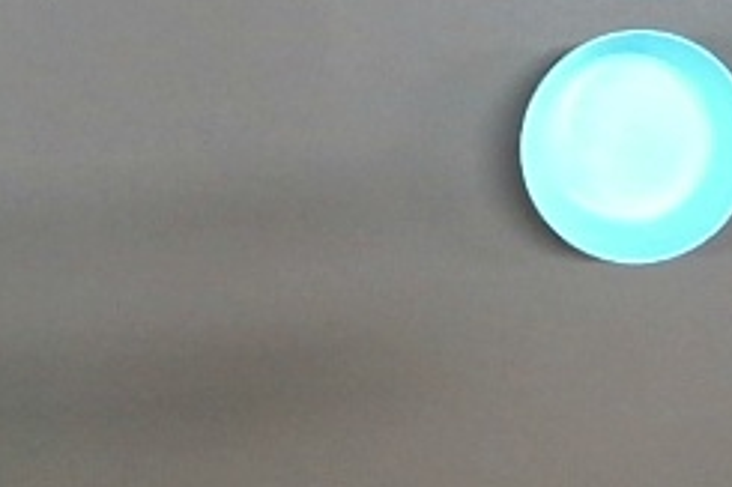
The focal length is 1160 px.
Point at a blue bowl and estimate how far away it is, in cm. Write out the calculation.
Location: (637, 147)
Opposite edges: (637, 31), (637, 264)
Size in pixels = 264 - 31 = 233 px
Real size ≈ 12.3 cm
Distance = focal length · real size / size in pixels = 1160 · 12.3 / 233 = 61.2 cm
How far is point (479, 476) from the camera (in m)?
0.662
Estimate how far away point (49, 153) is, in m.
0.638
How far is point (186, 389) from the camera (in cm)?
65.4
